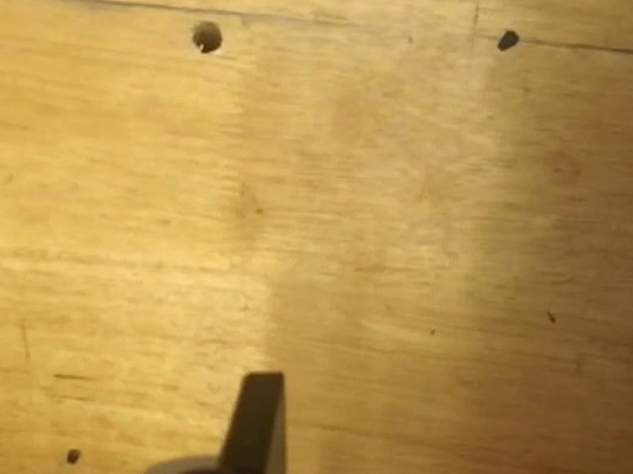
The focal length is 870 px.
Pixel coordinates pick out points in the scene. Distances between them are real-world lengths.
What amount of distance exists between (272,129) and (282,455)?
139mm

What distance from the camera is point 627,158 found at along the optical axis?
0.25 meters

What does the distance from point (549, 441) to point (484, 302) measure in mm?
44

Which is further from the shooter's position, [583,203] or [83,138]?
[83,138]

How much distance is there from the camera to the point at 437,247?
253 mm

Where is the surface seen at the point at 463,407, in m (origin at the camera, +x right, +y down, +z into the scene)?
(0.043, 0.050, 0.248)

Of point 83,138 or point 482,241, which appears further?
point 83,138

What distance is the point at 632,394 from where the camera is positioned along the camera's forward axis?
0.790ft

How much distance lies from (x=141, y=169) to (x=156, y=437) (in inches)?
3.22

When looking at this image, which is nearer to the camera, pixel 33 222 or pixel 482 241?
pixel 482 241

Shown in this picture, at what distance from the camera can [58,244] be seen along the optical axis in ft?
0.89

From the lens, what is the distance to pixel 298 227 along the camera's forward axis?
0.853 feet

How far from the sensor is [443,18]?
0.845 ft

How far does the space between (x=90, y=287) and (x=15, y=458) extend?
57 mm

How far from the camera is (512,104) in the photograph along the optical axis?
0.25 m

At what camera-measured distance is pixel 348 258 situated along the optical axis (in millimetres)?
257

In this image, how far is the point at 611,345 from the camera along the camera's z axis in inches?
9.56

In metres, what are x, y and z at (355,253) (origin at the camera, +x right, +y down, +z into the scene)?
(0.012, 0.005, 0.257)

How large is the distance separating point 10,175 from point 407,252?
126mm

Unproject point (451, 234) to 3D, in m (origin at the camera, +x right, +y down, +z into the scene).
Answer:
(0.040, -0.001, 0.253)

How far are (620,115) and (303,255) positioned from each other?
10.0 centimetres
